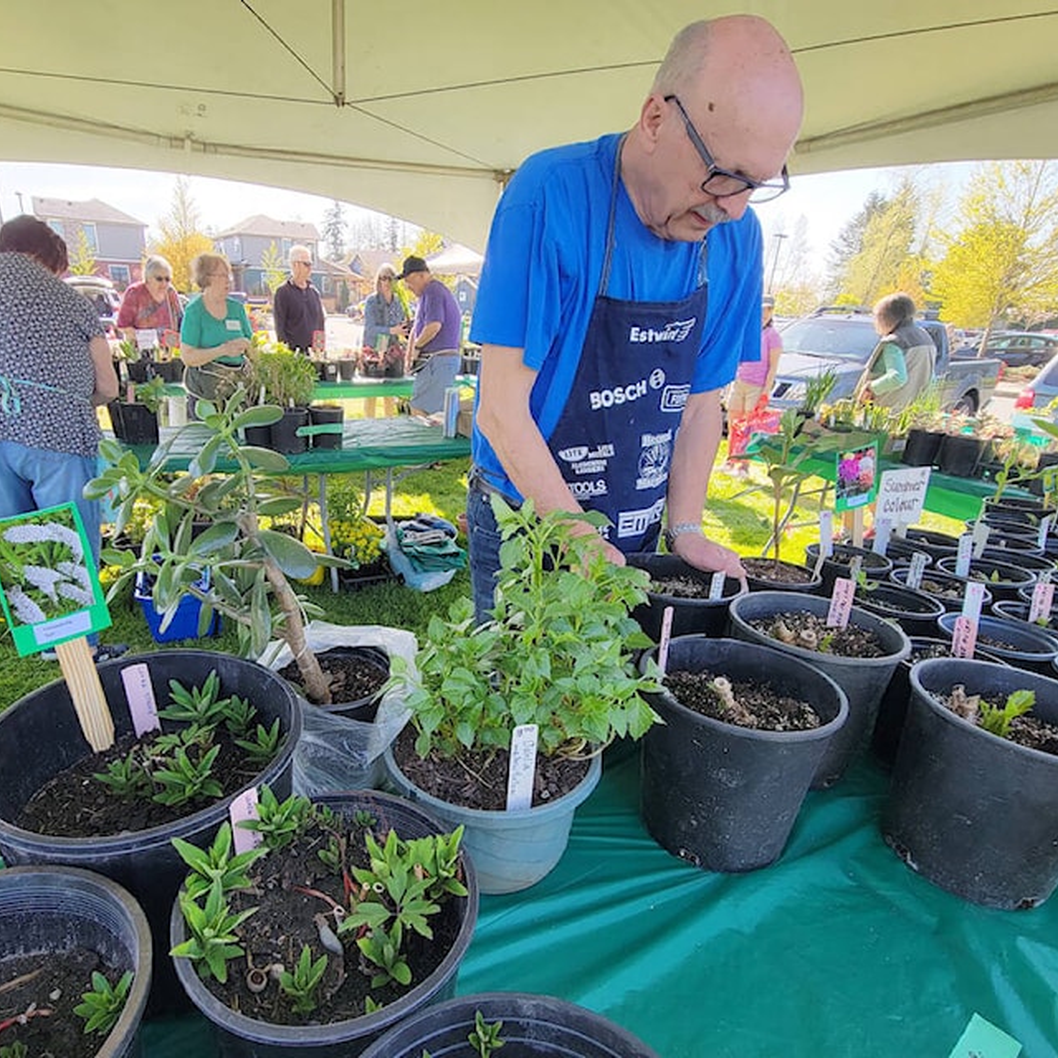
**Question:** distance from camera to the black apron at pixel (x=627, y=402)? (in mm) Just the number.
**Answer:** 1283

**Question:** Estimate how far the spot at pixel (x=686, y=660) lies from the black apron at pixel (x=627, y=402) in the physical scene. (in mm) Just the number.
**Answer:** 436

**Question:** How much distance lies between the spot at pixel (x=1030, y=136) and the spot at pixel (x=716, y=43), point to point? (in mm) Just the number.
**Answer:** 2477

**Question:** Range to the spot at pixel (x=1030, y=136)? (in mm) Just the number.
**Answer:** 2631

